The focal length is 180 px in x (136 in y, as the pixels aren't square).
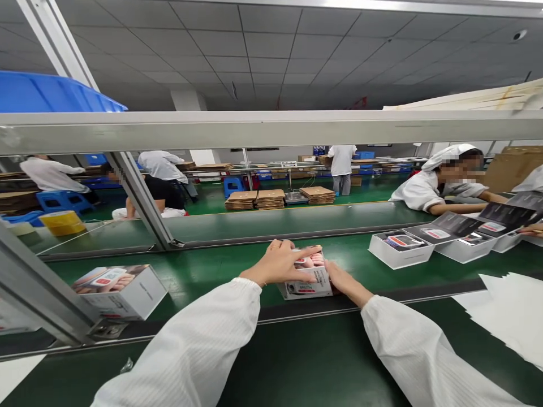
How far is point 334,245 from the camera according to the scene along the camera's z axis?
0.678 meters

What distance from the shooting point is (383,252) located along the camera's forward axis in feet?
1.684

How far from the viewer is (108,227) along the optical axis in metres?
1.114

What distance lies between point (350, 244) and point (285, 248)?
0.393 m

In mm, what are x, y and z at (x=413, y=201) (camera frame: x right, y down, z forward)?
(795, -16, 899)

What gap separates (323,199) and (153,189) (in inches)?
91.63

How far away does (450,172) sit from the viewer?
34.28 inches

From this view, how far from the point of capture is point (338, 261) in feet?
1.927

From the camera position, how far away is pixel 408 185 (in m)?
1.022

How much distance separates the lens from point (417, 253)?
18.37 inches

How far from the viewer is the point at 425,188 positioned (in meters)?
0.899

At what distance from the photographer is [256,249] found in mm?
625

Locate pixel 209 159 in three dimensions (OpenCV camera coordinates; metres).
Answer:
(-1.799, -1.722, 5.617)

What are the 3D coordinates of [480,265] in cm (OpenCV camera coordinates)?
(70.0, 27.9, 50.4)

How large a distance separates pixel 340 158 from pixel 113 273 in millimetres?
3444
